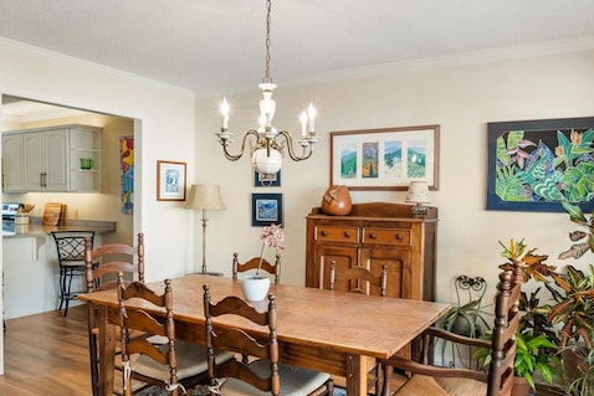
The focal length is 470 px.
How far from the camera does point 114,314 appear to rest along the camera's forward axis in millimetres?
2646

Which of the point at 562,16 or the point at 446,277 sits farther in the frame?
the point at 446,277

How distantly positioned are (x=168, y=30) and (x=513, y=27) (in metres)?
2.30

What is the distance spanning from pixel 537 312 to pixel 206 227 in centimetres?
339

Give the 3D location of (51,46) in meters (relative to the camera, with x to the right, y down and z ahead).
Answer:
(-1.86, -1.15, 3.76)

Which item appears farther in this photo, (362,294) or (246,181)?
(246,181)

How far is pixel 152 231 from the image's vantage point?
4809 mm

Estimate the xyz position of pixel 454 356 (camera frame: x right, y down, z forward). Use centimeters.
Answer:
(125, 126, 362)

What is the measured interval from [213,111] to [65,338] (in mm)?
2637

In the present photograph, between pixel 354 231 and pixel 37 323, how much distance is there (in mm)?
3574

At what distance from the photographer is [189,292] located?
2.87 m

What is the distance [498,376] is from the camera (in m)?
1.75

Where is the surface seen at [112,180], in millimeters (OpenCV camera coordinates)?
(-2275, -210, 5997)

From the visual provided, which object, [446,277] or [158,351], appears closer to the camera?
[158,351]

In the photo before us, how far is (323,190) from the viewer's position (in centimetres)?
434

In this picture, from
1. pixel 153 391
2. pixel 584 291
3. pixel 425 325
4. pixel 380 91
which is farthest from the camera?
pixel 380 91

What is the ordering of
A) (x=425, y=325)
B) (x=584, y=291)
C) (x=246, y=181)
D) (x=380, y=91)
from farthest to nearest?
(x=246, y=181), (x=380, y=91), (x=584, y=291), (x=425, y=325)

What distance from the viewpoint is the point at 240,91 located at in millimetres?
4857

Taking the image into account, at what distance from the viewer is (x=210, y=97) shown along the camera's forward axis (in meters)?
5.07

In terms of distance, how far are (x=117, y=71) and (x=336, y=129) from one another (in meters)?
2.04

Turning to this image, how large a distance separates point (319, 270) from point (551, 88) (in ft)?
7.23

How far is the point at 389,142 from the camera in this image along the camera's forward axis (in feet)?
13.1

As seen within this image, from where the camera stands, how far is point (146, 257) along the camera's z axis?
4.74 meters
